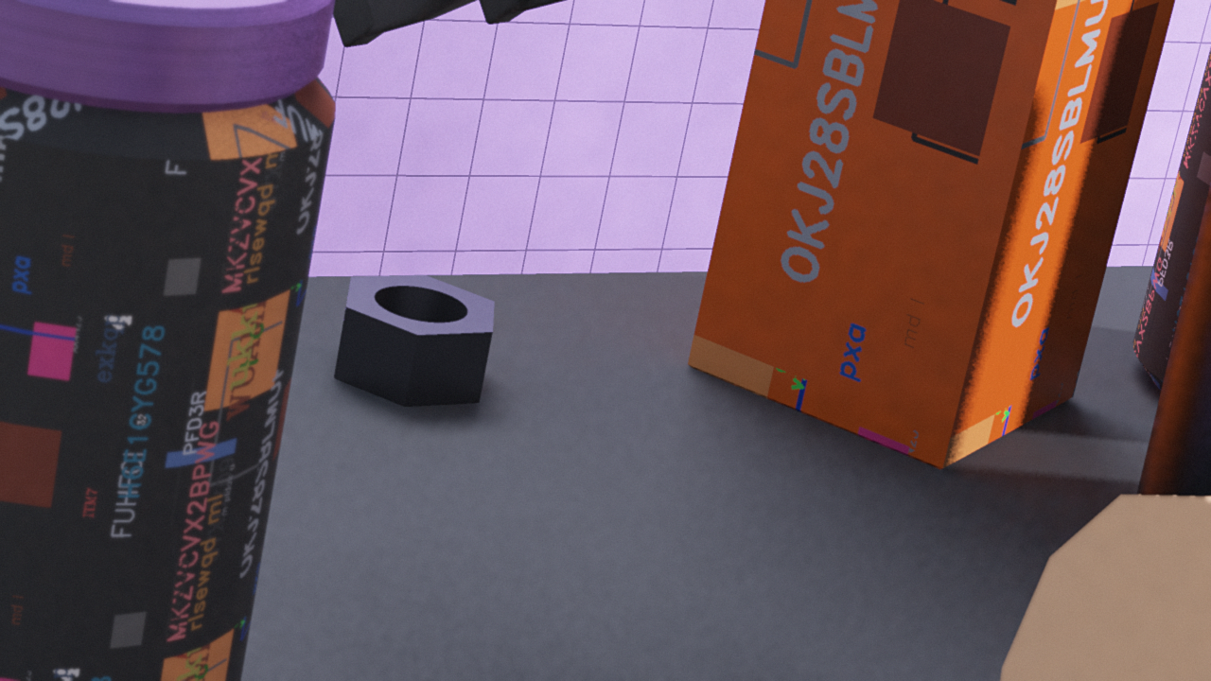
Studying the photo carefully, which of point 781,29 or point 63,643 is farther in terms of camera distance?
point 781,29

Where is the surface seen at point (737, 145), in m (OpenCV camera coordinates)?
(0.030, -0.044, 0.761)

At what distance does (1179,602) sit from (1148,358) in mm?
492

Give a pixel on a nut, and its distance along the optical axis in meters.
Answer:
[414,340], 0.723 meters

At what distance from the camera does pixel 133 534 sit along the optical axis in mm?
479

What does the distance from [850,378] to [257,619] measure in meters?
0.186

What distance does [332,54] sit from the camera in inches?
45.20

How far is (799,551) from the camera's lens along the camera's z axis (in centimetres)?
69.7

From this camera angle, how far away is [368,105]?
1.163 meters

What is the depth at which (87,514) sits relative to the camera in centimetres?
47.5

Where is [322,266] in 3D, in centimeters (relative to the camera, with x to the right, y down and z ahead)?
(-9.9, -2.6, 118.0)

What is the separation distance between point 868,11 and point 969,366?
81 millimetres

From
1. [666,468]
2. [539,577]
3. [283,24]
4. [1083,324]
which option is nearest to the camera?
[283,24]

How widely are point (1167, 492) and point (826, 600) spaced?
0.232 ft

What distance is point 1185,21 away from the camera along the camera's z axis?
1325 millimetres

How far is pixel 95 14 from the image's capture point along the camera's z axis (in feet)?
1.476

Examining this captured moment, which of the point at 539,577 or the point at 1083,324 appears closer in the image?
the point at 539,577

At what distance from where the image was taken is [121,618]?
0.484m
